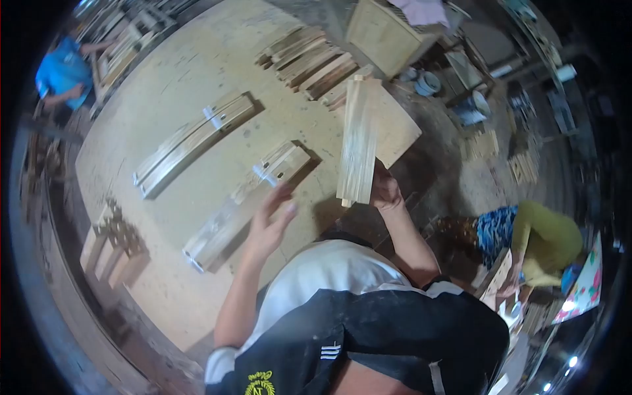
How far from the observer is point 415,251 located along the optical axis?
1.322ft

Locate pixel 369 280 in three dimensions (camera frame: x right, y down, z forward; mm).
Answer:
(83, 131, 306)

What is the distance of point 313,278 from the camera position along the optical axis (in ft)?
1.03

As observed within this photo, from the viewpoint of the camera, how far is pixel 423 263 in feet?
1.28

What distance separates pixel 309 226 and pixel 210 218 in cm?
27.6

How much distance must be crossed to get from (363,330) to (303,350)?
3.01 inches

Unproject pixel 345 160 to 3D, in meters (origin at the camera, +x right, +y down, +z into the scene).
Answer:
(0.045, -0.068, 0.338)

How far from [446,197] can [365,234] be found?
820 mm

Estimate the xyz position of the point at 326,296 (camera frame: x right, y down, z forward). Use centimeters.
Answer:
(1.1, 13.9, 27.3)

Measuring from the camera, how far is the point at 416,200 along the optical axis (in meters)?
1.50

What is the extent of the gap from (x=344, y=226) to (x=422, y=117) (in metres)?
1.13

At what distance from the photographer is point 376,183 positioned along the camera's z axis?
35.8cm

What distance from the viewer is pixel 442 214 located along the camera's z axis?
58.73 inches

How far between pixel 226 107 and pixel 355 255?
0.50 m

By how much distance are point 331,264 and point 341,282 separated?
49 millimetres

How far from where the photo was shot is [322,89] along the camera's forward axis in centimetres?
57.6

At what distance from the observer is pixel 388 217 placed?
0.44 m

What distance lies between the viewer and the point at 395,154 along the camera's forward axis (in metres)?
0.59
